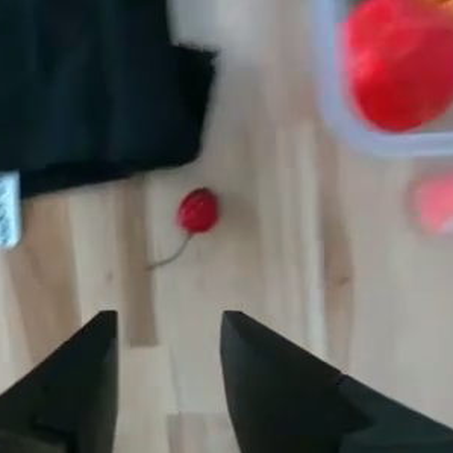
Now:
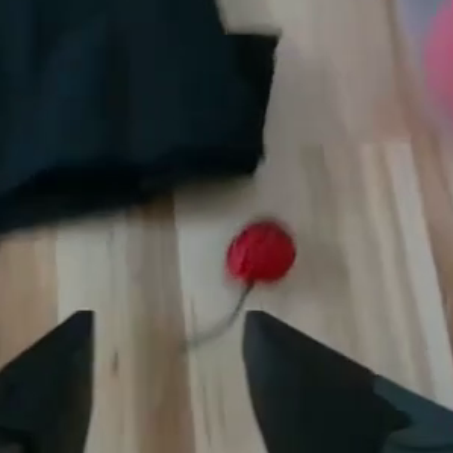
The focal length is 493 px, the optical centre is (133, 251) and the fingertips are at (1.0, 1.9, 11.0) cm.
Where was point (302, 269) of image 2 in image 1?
[227, 219]
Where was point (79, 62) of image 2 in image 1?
[74, 77]
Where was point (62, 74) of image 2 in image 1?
[63, 87]
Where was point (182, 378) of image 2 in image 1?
[150, 284]
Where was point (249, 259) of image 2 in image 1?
[191, 219]
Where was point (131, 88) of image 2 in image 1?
[109, 99]
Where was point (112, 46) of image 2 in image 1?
[96, 62]
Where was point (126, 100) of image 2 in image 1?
[107, 109]
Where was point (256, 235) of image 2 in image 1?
[196, 203]
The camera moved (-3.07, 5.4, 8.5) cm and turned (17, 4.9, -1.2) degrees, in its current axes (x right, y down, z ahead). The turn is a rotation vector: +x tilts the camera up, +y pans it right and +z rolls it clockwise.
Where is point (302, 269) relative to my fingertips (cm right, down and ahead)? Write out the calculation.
In image 1: (227, 219)
Lens distortion: small
Corrected for the turn = (227, 219) rotated by (-17, -4.9, 1.2) degrees = (185, 369)
Parallax in x = 185 − 302 = -117 px
Pixels from centre = 185 − 133 = 52 px
Depth = (focal length × move right − pixels from centre × move ahead) ÷ parallax = (493 × (-3.07) − 52 × 8.5) ÷ (-117) = (-1513.51 − 442) ÷ (-117) = -1955.51 ÷ (-117) = 16.7 cm
Right of the camera = (x − centre x) × depth ÷ focal length = (302 − 133) × 16.7 ÷ 493 = 5.7 cm
Down from the camera = (y − centre y) × depth ÷ focal length = (269 − 251) × 16.7 ÷ 493 = 0.6 cm
From the fingertips = (right, down, depth) − fingertips = (5.7, 0.6, 16.7) − (1.0, 1.9, 11.0) = (4.7, -1.3, 5.7) cm
Would closing now pinch that exact spot? no
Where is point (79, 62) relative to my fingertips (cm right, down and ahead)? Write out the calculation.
In image 1: (74, 77)
Lens distortion: small
Corrected for the turn = (74, 77) rotated by (-17, -4.9, 1.2) degrees = (37, 227)
Parallax in y = 227 − 62 = 165 px
Pixels from centre = 227 − 251 = -24 px
Depth = (focal length × move down − pixels from centre × move ahead) ÷ parallax = (493 × 5.4 − (-24) × 8.5) ÷ 165 = (2662.2 − (-204)) ÷ 165 = 2866.2 ÷ 165 = 17.4 cm
Right of the camera = (x − centre x) × depth ÷ focal length = (79 − 133) × 17.4 ÷ 493 = -1.9 cm
Down from the camera = (y − centre y) × depth ÷ focal length = (62 − 251) × 17.4 ÷ 493 = -6.7 cm
From the fingertips = (right, down, depth) − fingertips = (-1.9, -6.7, 17.4) − (1.0, 1.9, 11.0) = (-2.9, -8.6, 6.4) cm
Would closing now pinch that exact spot? no
